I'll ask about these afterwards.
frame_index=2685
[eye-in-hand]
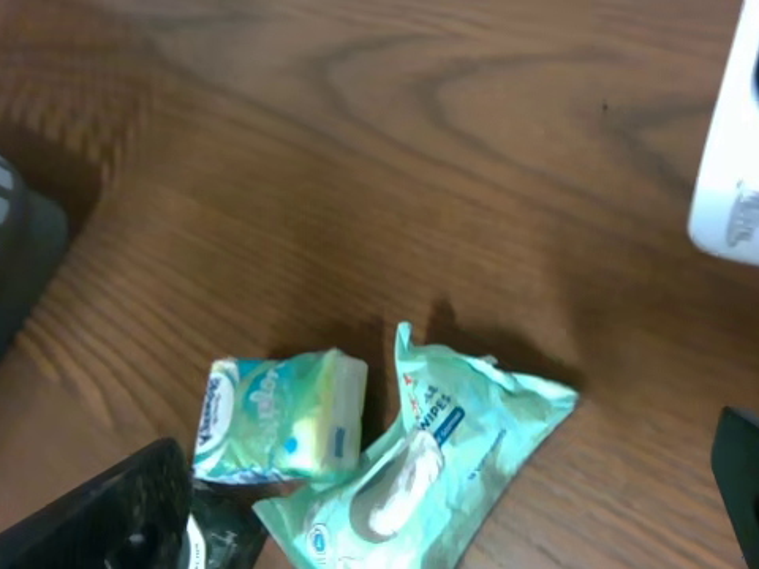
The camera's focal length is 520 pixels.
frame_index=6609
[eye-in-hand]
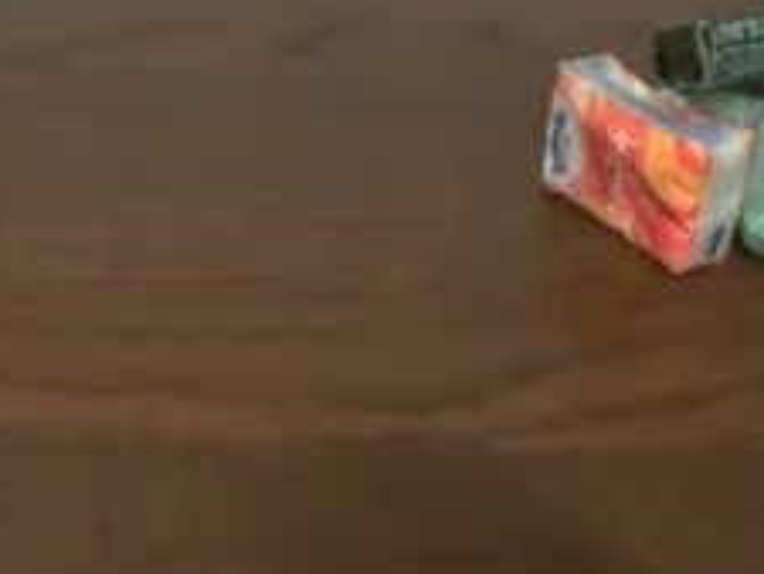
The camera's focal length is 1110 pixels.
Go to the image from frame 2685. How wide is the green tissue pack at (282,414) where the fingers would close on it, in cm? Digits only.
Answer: 5.1
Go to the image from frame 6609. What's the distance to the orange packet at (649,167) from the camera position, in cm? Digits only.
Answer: 36.7
